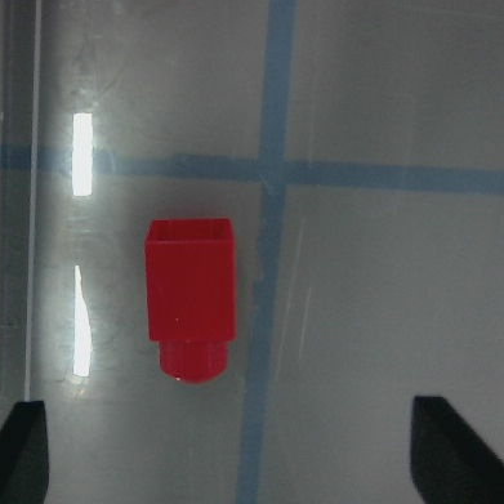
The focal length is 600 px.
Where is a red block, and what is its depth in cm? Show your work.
Pixel: (191, 298)
Endpoints: (147, 301), (234, 300)
Span in the image = sqrt((234 - 147)^2 + (301 - 300)^2) = 87 px
Real span: about 3.0 cm
Depth = focal length * real span / span in the image = 600 * 3.0 / 87 = 20.7 cm
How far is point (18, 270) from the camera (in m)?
0.243
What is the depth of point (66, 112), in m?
0.229
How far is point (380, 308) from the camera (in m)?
0.244
